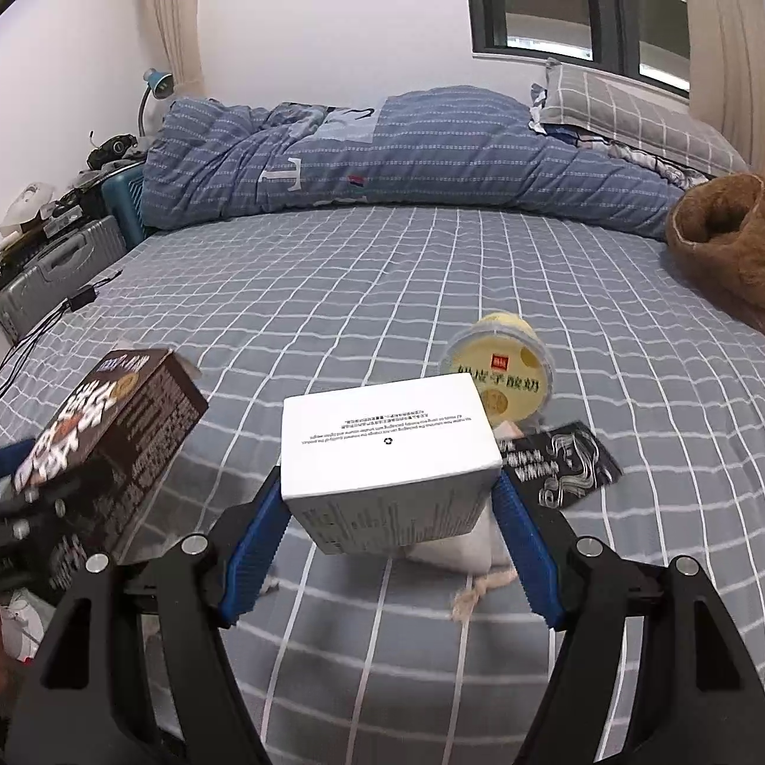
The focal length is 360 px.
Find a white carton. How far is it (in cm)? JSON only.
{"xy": [387, 453], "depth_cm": 10.8}
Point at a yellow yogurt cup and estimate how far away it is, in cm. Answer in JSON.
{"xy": [499, 371], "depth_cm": 24.8}
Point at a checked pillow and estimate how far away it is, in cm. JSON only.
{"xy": [622, 111], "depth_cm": 56.4}
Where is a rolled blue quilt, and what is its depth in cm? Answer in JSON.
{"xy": [387, 159], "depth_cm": 69.6}
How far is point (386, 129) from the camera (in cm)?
68.2
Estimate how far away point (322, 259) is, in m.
0.57
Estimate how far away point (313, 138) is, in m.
0.73
